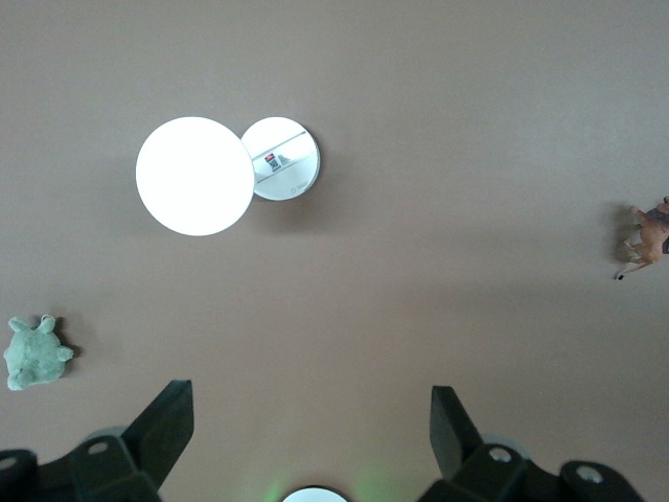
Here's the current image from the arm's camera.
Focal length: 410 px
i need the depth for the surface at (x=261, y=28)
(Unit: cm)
58.2 cm
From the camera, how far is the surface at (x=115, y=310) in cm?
67.7 cm
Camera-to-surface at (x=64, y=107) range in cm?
61.8 cm
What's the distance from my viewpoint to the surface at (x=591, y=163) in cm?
59.1 cm
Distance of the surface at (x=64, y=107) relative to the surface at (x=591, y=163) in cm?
80.0 cm
